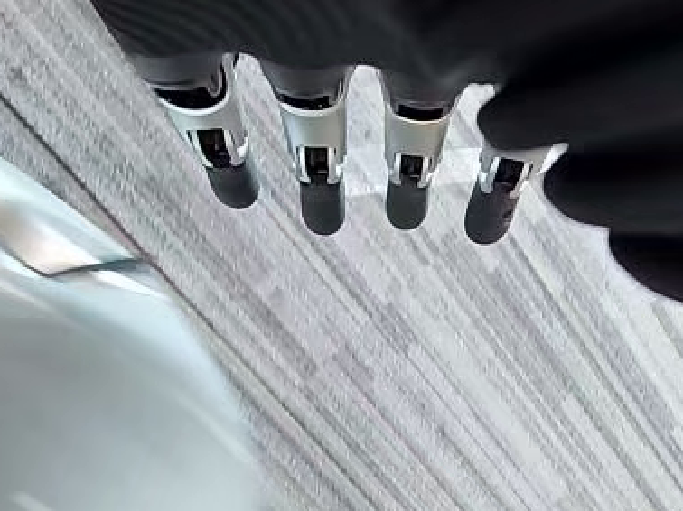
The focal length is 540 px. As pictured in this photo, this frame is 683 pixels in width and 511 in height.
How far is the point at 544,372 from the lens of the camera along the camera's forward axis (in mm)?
678

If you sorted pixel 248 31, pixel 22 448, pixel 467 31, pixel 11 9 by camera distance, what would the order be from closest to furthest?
pixel 467 31 < pixel 248 31 < pixel 22 448 < pixel 11 9

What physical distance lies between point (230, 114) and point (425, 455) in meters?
0.55

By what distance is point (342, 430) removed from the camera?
587 millimetres

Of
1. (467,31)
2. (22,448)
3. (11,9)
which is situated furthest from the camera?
(11,9)

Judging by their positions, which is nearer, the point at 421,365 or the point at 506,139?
the point at 506,139

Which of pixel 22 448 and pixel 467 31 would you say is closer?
pixel 467 31

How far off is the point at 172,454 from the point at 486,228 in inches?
4.93

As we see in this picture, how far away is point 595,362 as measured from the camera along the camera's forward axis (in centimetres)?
70.2

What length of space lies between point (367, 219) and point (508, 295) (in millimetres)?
209

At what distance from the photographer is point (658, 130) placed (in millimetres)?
58

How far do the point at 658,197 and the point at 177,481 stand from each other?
0.18 metres

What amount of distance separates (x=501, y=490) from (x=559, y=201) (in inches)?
26.17

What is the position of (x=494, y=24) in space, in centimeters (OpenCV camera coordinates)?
(1.7, -2.6, 6.3)

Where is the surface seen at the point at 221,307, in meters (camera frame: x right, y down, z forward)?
(-0.117, 0.054, 0.564)

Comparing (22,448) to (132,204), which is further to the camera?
(132,204)

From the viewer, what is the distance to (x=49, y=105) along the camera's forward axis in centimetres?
53.8

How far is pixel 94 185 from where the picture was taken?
0.54m

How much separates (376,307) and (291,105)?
1.569 feet

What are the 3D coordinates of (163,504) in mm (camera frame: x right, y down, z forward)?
(-58, 83, 185)

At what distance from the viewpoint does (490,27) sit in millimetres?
63

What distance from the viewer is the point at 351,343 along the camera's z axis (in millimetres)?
601

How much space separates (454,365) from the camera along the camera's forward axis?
0.64m
